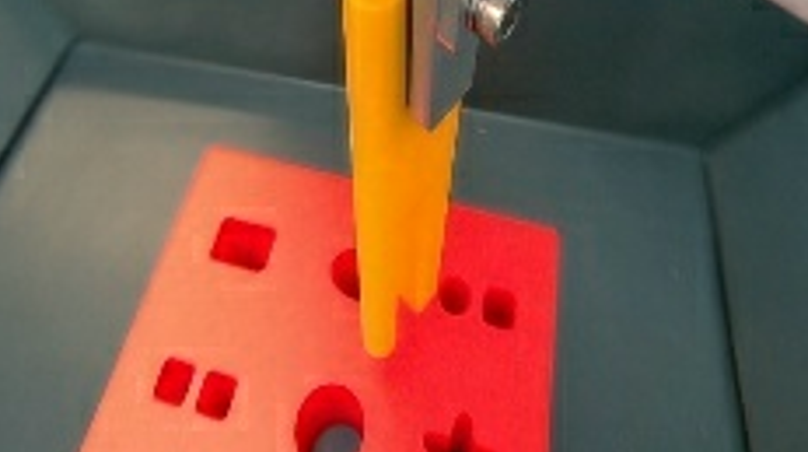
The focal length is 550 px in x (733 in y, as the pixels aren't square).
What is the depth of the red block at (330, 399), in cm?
28.8
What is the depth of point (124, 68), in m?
0.471
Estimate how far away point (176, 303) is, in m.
0.311
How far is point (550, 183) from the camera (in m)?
0.404
